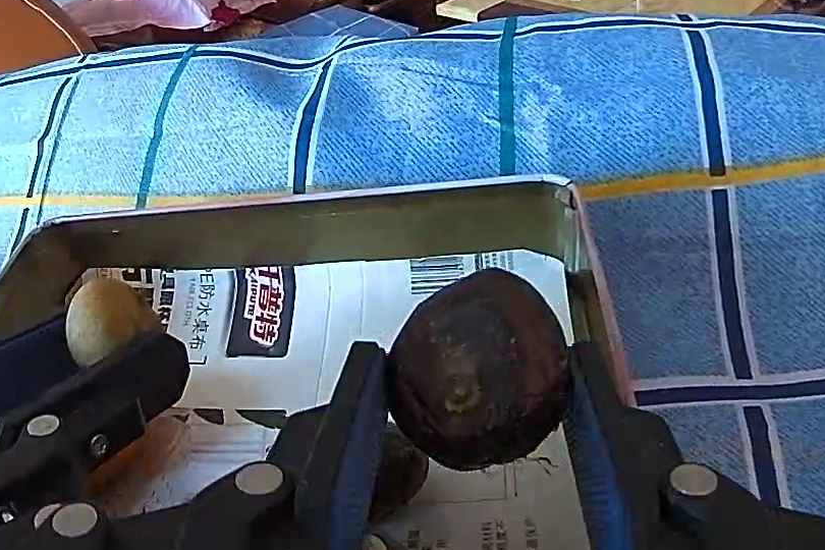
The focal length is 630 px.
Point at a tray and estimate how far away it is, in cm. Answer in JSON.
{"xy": [299, 215], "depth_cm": 20.7}
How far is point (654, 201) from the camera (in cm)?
21.8
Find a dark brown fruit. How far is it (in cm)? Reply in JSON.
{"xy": [480, 385], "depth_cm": 10.6}
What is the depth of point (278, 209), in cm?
20.6
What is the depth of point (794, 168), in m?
0.208
